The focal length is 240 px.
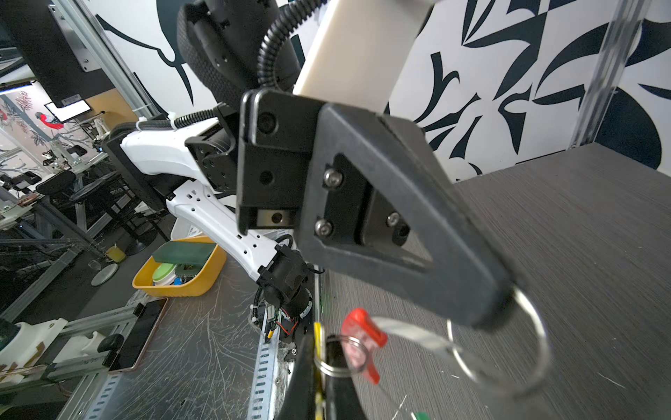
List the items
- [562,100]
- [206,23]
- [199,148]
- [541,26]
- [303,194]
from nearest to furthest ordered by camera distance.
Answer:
1. [303,194]
2. [206,23]
3. [199,148]
4. [541,26]
5. [562,100]

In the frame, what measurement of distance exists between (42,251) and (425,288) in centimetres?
376.0

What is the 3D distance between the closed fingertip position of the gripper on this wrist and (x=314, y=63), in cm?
11.3

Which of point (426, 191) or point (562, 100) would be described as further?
point (562, 100)

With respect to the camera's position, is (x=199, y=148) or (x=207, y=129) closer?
(x=199, y=148)

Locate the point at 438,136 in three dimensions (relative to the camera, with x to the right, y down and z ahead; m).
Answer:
(0.313, -0.188, 0.622)

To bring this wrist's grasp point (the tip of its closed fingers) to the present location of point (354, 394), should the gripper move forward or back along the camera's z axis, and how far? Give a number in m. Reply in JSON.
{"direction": "back", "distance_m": 0.031}

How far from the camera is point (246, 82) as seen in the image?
0.499 ft

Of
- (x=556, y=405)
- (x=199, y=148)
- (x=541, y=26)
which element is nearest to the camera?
(x=199, y=148)

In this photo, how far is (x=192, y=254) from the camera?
26.13 inches

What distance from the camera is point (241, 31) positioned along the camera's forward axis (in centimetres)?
14.0

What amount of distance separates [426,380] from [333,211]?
14.66 inches

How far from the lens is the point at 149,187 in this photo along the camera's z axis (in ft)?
1.206

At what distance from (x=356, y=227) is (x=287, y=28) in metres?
0.104

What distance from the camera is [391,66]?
113 mm

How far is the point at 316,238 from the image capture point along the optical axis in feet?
0.341

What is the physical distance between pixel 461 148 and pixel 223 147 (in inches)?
25.45

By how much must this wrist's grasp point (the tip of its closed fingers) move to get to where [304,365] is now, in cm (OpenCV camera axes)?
(-0.4, -0.5, -2.0)

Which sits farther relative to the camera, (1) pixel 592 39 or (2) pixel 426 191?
(1) pixel 592 39

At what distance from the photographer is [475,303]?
5.4 cm

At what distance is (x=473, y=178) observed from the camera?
61.1 centimetres

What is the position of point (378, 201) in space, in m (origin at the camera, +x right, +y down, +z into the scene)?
(0.025, -0.004, 0.103)

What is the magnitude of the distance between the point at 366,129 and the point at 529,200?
0.618 m

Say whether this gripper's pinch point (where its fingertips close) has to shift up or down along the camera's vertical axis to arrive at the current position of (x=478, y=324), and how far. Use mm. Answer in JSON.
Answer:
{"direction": "up", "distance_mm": 26}

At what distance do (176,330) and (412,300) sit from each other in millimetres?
655

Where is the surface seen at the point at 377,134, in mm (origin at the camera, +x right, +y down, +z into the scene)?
(20, -25, 81)

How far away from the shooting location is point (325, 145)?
0.302ft
